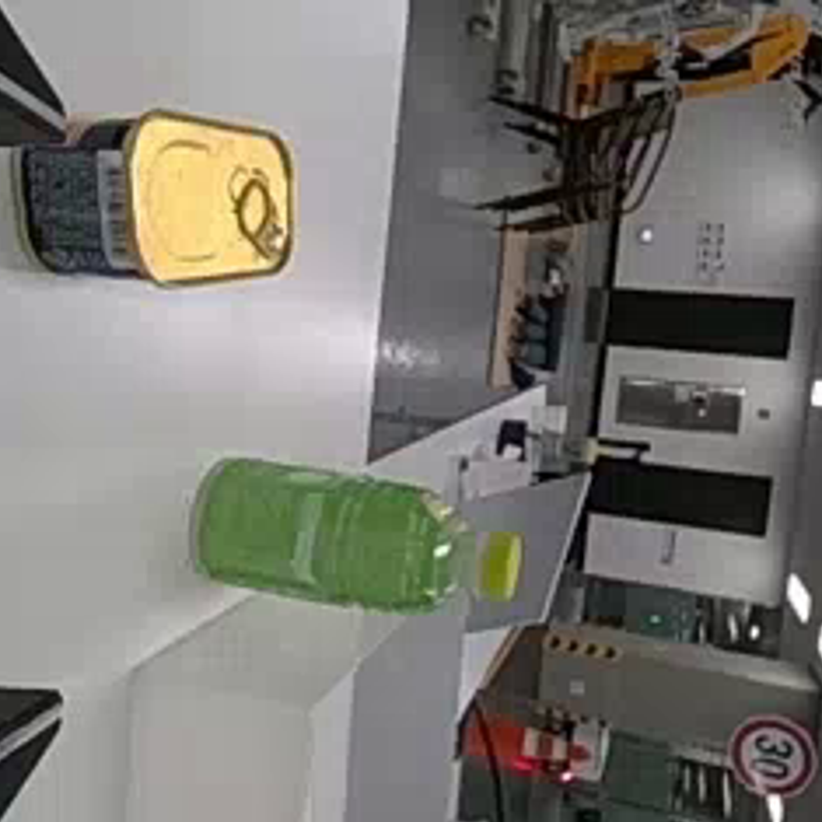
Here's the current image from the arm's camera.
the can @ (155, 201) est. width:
0.052 metres.
